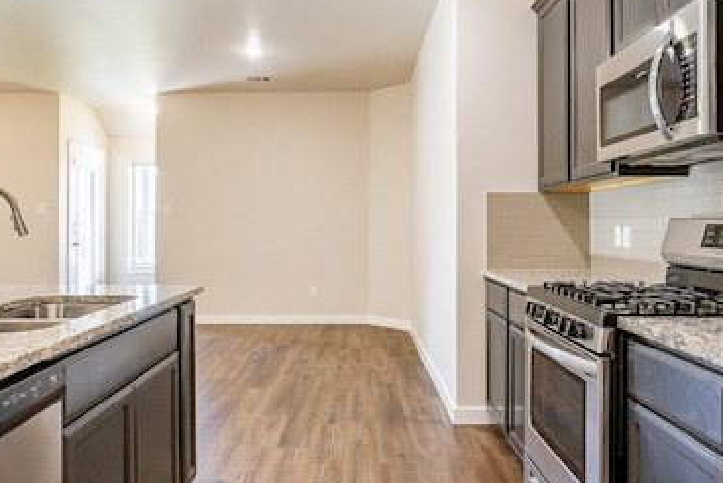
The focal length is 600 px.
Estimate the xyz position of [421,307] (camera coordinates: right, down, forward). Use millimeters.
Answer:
(527, 585, 5337)

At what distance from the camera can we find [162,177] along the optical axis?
6.94 m

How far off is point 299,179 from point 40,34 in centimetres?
295

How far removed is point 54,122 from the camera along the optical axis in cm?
706

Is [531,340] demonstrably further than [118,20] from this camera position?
No

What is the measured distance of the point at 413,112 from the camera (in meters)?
6.22

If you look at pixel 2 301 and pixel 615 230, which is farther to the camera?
pixel 615 230

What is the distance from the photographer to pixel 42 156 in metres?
7.02

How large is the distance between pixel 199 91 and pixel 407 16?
321 centimetres

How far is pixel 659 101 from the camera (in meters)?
1.95

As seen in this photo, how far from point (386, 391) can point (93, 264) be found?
5712 millimetres

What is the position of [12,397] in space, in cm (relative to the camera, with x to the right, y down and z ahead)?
(-66, 30, 114)

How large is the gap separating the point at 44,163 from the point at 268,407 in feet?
16.2

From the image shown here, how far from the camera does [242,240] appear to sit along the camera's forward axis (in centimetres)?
699

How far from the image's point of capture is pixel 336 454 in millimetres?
2952

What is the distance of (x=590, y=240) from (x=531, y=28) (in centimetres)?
127

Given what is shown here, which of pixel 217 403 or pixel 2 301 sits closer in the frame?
pixel 2 301

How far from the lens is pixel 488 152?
3487 millimetres

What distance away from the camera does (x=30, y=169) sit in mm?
7013

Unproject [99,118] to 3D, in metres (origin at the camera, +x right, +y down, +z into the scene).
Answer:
(-3.62, -1.68, 8.30)

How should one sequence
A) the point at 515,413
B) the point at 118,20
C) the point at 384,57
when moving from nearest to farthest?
1. the point at 515,413
2. the point at 118,20
3. the point at 384,57

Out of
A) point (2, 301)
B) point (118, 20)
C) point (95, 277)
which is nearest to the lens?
point (2, 301)

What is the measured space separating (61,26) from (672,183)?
4511 millimetres
